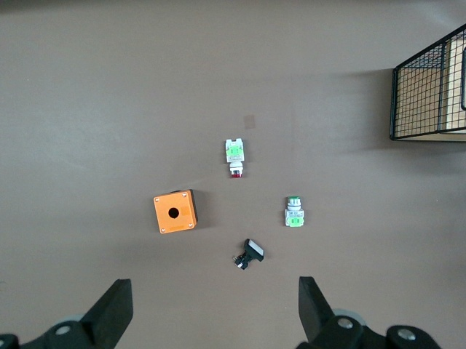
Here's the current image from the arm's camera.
Q: Approach-axis distance from fingertips to the orange box at [175, 211], please. (Unit: millimeters) Format: JSON
A: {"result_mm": 414}
Q: Relative to where the hand is now, is the orange box at [175, 211] left or right? Format: JSON
A: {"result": "left"}
